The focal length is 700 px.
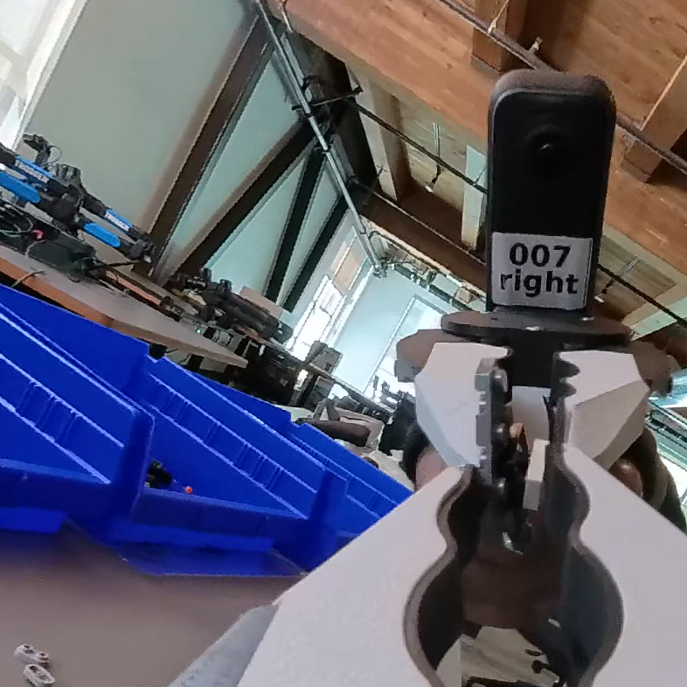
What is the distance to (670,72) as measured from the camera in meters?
4.365

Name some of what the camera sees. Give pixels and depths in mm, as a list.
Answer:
- thin black lego assembly (507,442): 147 mm

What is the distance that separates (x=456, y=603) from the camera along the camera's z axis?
10.0 centimetres

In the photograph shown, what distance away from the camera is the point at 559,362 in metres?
0.219

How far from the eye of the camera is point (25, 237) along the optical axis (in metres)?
2.564

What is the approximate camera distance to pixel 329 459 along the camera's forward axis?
952 mm
